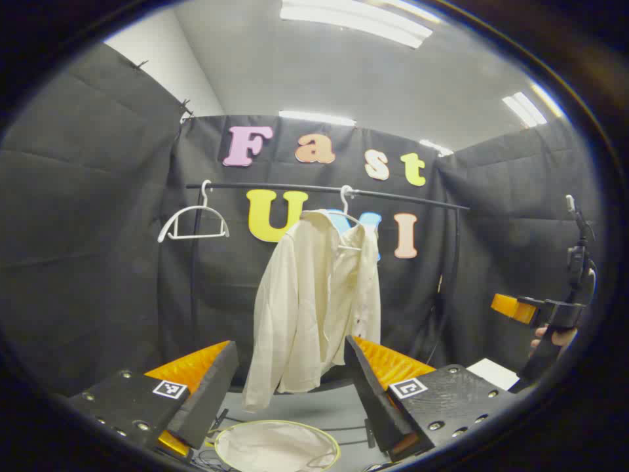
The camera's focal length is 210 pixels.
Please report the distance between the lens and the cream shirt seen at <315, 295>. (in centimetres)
53.7 cm
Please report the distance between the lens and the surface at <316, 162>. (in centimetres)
121.2 cm
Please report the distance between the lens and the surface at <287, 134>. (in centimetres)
118.4 cm
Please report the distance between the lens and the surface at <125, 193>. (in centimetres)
69.7 cm
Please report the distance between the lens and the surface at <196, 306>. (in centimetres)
102.3 cm
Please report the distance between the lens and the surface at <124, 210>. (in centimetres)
70.6 cm
